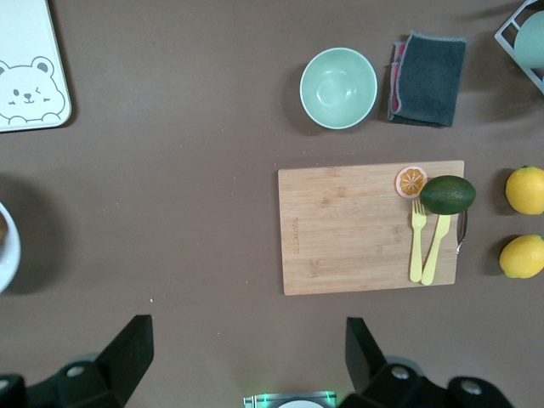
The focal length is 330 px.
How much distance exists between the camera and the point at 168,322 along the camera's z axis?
64.5 centimetres

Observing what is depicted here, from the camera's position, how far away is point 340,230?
59.7cm

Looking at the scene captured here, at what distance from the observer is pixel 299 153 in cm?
57.8

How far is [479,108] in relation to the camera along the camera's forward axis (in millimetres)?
565

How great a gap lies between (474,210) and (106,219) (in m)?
0.678

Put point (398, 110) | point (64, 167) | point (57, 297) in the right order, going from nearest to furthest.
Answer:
point (398, 110), point (64, 167), point (57, 297)

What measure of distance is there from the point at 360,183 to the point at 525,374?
552 mm

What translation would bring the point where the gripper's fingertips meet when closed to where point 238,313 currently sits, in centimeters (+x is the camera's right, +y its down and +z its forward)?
(-5.9, 15.1, 47.9)

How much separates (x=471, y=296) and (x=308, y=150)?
1.419ft

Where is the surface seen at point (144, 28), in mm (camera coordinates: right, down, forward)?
(-211, -289, 532)

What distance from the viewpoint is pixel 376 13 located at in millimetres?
532

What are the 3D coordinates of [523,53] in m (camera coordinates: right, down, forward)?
(0.374, -0.228, 0.490)

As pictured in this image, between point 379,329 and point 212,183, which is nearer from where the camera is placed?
point 212,183

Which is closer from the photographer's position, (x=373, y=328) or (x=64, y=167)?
(x=64, y=167)

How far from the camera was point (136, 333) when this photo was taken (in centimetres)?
13.1

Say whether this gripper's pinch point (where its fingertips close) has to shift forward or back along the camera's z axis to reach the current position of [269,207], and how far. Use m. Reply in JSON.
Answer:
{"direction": "forward", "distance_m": 0.434}

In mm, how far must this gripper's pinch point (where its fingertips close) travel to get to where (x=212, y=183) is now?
446

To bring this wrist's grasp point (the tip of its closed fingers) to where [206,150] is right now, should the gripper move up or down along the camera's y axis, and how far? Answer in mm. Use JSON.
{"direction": "up", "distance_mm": 155}

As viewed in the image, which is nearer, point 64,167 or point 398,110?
point 398,110

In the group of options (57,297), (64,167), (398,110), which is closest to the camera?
(398,110)

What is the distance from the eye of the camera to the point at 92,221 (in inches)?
23.58

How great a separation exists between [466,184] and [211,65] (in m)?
0.461

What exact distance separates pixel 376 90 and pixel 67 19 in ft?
1.668

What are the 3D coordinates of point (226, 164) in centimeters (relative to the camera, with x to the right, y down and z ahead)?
(-8.4, -7.2, 58.1)

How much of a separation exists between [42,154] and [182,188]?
0.250 metres

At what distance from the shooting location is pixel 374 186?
0.579 m

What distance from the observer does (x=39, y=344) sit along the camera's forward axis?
0.647m
